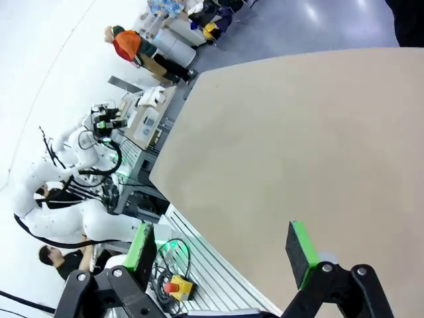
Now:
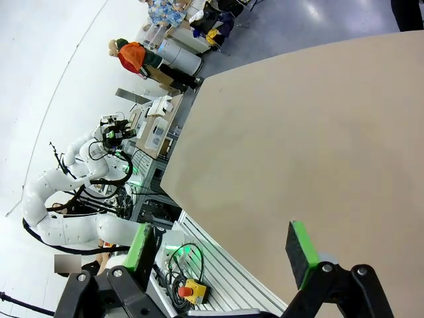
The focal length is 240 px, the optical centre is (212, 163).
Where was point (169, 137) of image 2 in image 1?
[159, 128]
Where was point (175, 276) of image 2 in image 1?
[160, 271]
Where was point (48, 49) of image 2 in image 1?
[43, 32]
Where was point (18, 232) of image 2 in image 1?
[2, 216]
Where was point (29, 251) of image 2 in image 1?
[12, 236]
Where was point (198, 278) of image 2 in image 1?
[184, 274]
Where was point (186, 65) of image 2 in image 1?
[180, 56]
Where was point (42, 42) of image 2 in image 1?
[38, 24]
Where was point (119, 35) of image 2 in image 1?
[116, 22]
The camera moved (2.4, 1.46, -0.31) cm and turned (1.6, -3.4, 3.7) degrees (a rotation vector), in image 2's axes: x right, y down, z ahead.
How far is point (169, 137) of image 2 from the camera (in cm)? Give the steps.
Match in image 1: (159, 128)
Lens distortion: small
Without the rotation = (159, 128) rotated by (-1.6, 3.4, -3.7) degrees = (172, 138)
Parallax in x = 172 - 169 = 3 px, too small to triangulate
Depth: about 216.5 cm
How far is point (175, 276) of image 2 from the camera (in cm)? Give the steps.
Match in image 1: (160, 271)
Lens distortion: too large to triangulate
Depth: about 99.6 cm
